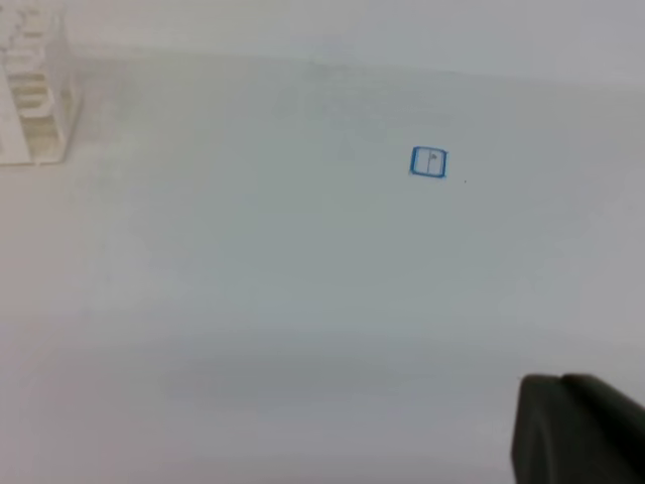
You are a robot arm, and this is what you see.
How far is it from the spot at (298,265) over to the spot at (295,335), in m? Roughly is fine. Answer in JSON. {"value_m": 0.05}
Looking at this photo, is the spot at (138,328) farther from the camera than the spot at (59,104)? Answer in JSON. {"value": false}
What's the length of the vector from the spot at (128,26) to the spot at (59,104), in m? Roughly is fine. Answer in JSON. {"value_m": 0.18}
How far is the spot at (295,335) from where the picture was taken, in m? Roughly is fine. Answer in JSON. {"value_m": 0.33}
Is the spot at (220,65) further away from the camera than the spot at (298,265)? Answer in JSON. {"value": true}
